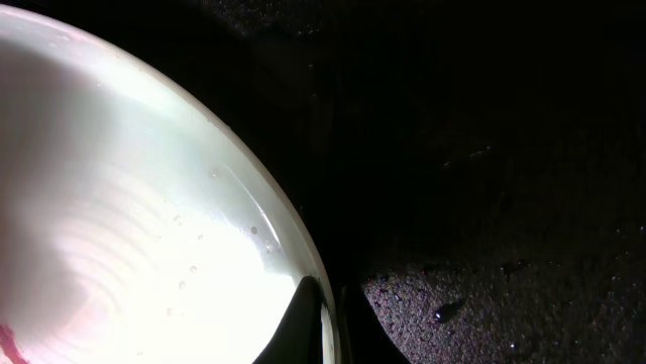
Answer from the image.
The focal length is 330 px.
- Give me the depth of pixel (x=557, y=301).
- Roughly 9.2 centimetres.
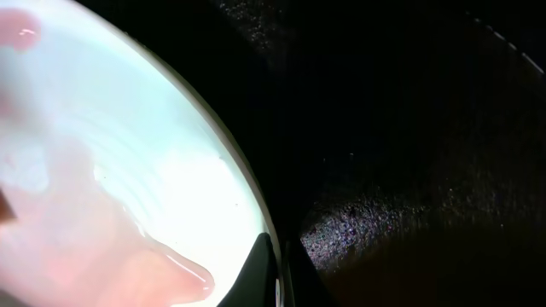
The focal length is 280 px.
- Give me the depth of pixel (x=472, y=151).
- Roughly 7.9 centimetres.
